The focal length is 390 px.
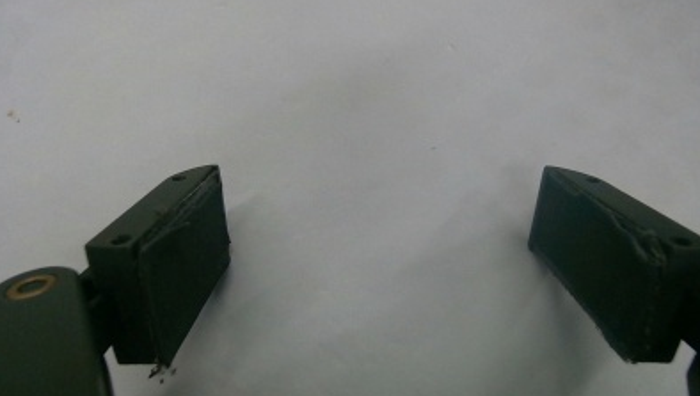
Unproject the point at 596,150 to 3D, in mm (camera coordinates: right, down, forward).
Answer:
(75, -15, 116)

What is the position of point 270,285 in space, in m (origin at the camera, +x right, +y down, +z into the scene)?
(-0.020, 0.022, 0.100)

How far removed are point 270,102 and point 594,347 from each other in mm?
112

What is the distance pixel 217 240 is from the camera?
0.289 ft

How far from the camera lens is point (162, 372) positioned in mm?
92

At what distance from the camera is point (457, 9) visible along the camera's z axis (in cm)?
13.9

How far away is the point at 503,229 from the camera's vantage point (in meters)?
0.106

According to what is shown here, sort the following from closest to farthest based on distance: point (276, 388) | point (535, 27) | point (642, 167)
1. point (276, 388)
2. point (642, 167)
3. point (535, 27)

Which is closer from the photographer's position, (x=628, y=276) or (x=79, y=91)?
(x=628, y=276)

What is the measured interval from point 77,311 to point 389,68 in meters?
0.107

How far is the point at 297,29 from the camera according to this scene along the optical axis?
0.443 feet

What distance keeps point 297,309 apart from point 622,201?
0.076m

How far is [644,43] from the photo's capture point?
0.436ft

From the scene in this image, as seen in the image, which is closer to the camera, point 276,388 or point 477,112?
point 276,388

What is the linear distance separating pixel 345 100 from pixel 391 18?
0.131 ft

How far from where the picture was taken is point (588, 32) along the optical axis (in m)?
0.135

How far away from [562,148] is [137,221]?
0.114 meters

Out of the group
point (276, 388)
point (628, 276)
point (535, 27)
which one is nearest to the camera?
point (628, 276)

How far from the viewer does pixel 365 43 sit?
0.133 metres

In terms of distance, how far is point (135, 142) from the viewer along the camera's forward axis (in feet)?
0.382

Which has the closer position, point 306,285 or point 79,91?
point 306,285

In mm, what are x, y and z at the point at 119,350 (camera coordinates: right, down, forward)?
(-40, 26, 67)
